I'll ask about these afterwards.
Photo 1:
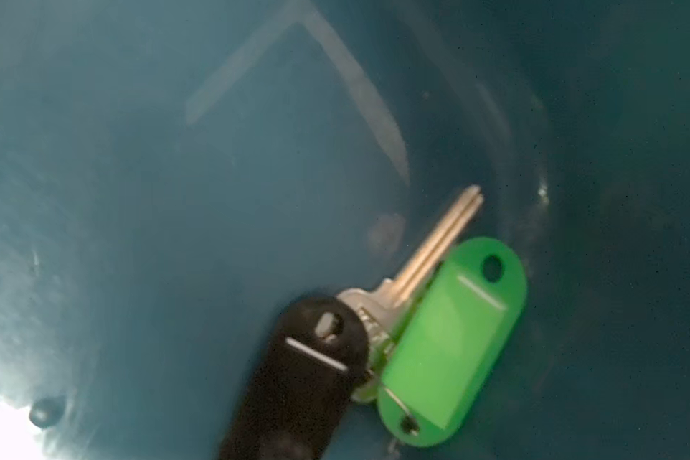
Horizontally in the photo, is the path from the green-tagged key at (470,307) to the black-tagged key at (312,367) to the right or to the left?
Left
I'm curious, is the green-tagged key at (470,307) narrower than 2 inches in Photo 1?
Yep
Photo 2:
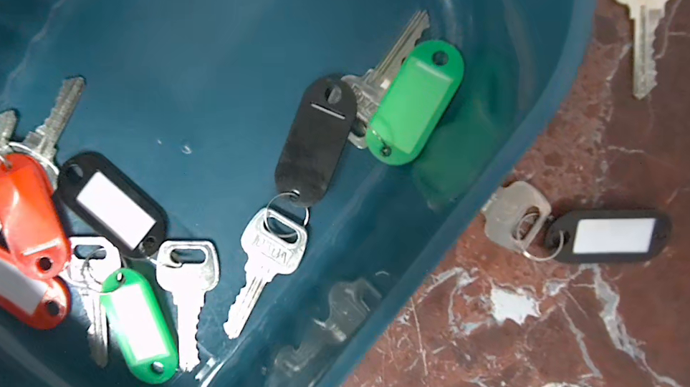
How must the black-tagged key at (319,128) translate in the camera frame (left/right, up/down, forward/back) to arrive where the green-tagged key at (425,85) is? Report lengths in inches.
Right by 1.6 inches; up by 0.6 inches; back by 0.2 inches
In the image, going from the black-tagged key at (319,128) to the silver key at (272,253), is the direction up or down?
Down
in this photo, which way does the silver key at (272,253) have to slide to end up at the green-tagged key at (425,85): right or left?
Right
